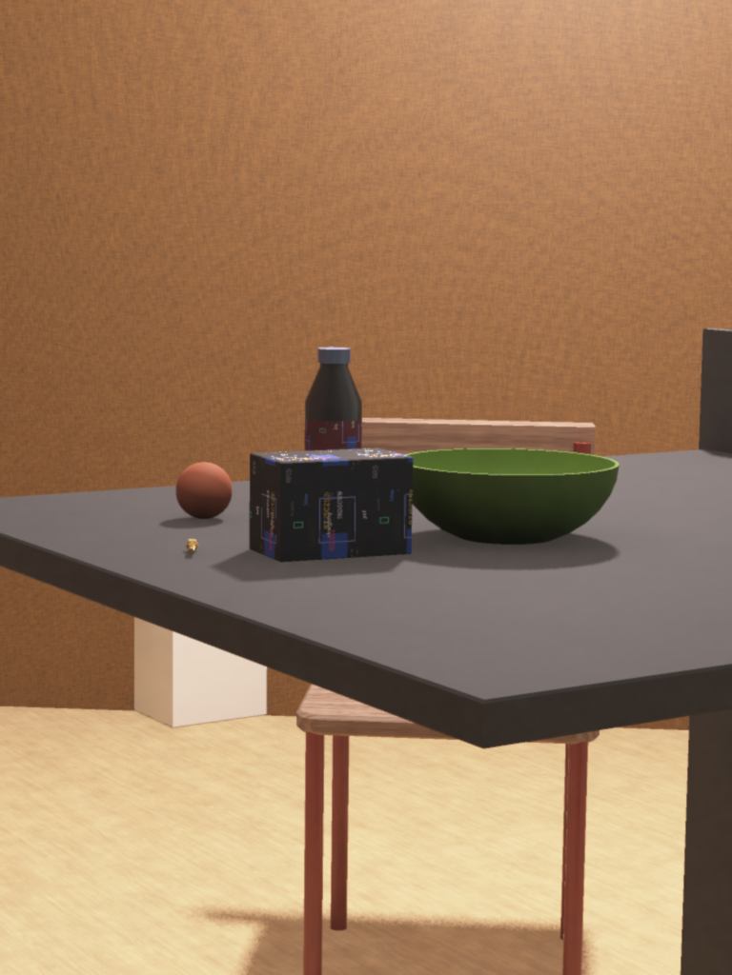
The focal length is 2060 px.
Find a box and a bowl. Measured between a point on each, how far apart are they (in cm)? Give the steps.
Box: pixel (330, 504), depth ≈ 168.6 cm
Bowl: pixel (510, 496), depth ≈ 172.2 cm
Difference in the image plane ≈ 15.0 cm
Depth difference = 172.2 - 168.6 = 3.6 cm
Distance = √(difference in the image plane² + depth difference²) = √(15.0² + 3.6²) = 15.4 cm
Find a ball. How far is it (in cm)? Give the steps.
Location: (204, 490)
Opposite edges: (175, 490), (232, 490)
Apparent size = 232 - 175 = 57 px
Actual size ≈ 5.1 cm
Distance = focal length × actual size / apparent size = 2060 × 5.1 / 57 = 184.3 cm
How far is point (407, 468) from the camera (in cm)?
171.2
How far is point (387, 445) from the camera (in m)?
3.300
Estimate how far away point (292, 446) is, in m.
4.752
